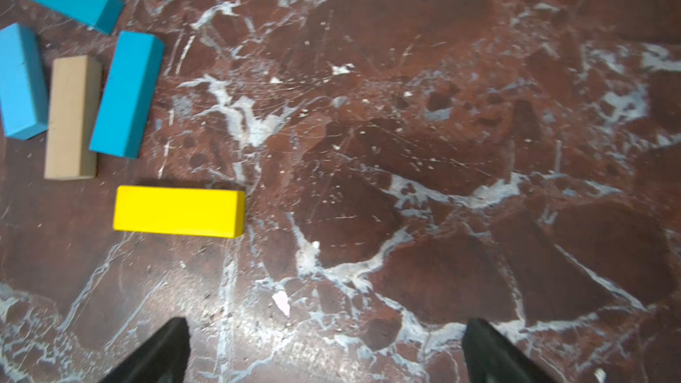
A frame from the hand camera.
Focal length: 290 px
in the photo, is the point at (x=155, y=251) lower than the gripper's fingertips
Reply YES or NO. NO.
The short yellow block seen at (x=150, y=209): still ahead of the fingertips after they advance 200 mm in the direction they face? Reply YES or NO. NO.
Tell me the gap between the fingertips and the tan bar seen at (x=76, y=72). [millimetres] 266
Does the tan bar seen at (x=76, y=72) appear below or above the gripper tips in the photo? Above.
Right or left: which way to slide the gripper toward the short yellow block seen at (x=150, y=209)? left
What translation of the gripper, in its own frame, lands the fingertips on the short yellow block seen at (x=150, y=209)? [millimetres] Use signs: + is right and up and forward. [-126, -33, 107]
